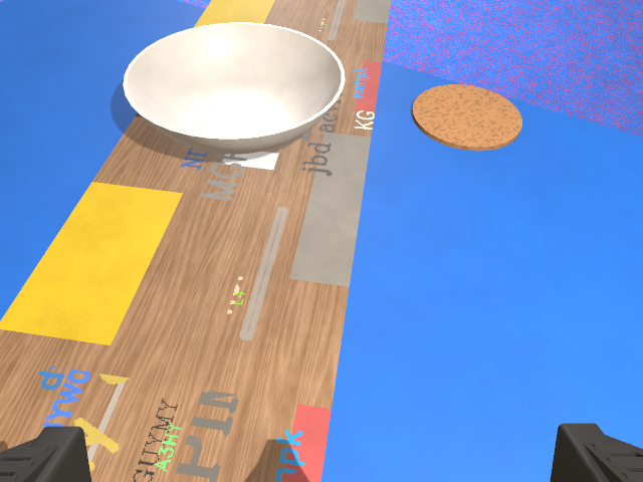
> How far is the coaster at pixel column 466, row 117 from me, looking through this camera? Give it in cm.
approx. 48.2 centimetres
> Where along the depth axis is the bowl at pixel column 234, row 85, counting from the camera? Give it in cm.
approx. 50.1 centimetres
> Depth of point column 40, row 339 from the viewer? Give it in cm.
approx. 32.1 centimetres
